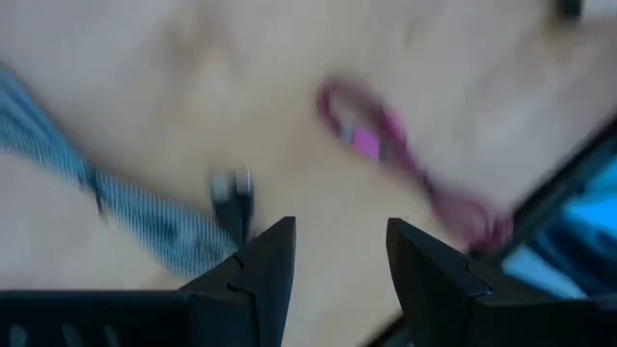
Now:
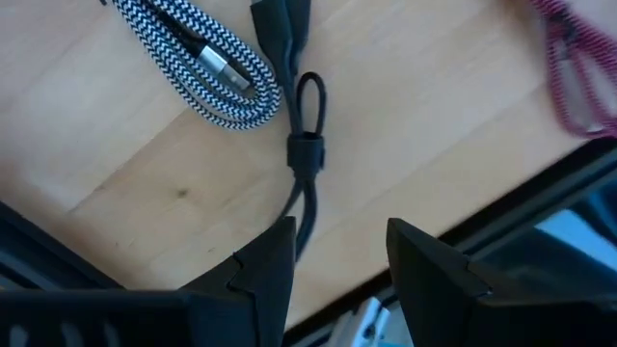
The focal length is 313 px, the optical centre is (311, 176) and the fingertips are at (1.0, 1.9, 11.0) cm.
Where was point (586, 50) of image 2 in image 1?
[442, 200]
